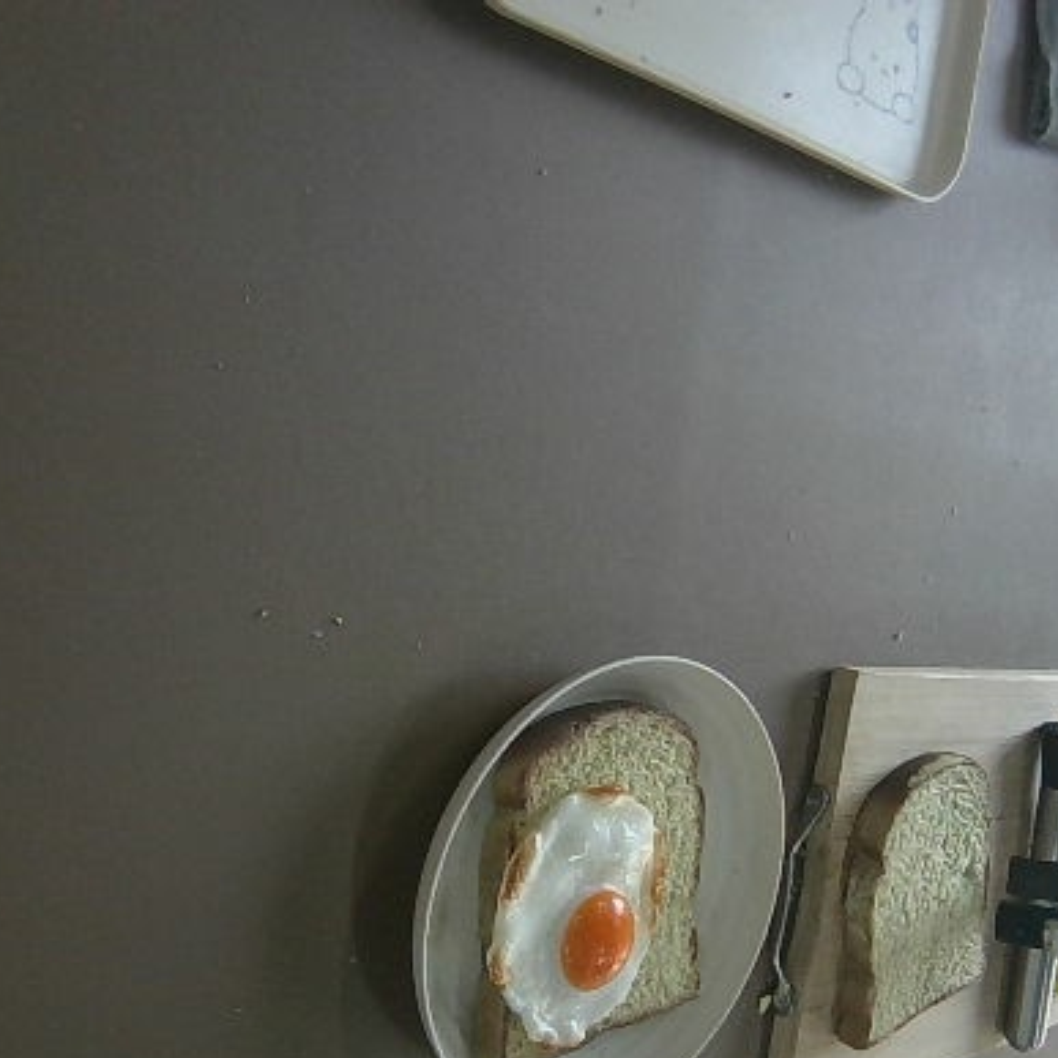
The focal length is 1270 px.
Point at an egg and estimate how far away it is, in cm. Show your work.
Location: (578, 889)
Edge pixels: (551, 1042), (597, 789)
Apparent size = √((597 - 551)² + (1042 - 789)²) = 257 px
Actual size ≈ 10.2 cm
Depth = focal length × actual size / apparent size = 1270 × 10.2 / 257 = 50.4 cm
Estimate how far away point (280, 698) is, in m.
0.420
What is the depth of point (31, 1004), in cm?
38.2
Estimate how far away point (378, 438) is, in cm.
42.9
